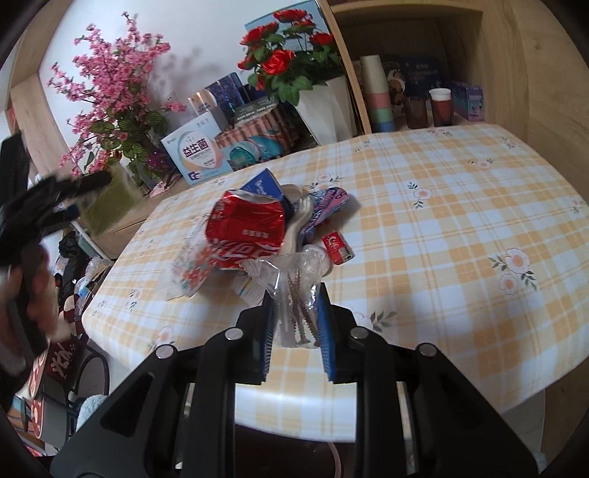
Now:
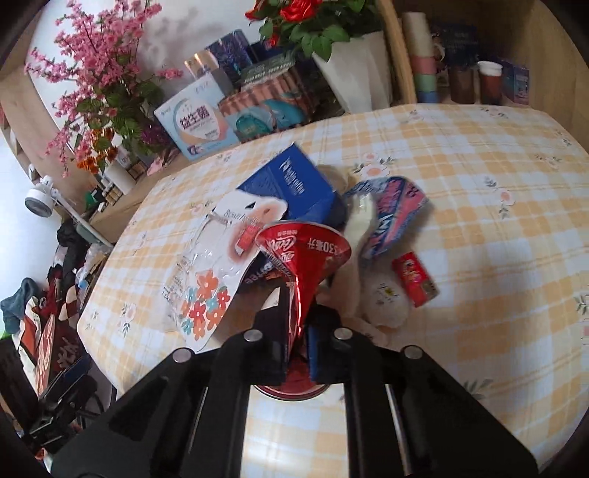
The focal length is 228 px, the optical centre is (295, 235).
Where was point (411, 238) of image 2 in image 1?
[339, 225]
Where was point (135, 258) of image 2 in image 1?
[143, 257]
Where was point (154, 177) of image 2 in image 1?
[157, 198]
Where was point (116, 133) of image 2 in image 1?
[124, 156]
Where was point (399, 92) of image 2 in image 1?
[361, 125]
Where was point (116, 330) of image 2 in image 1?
[123, 309]
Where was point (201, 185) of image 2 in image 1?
[200, 203]
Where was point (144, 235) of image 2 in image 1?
[151, 240]
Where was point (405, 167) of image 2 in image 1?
[346, 182]
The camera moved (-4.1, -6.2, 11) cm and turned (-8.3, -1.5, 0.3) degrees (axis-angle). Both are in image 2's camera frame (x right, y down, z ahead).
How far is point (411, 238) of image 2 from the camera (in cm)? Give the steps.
In image 1: (339, 225)
Lens distortion: too large to triangulate
Estimated depth ≈ 19.9 cm
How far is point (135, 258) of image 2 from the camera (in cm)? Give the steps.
In image 1: (143, 257)
Lens distortion: too large to triangulate
Estimated depth ≈ 38.8 cm
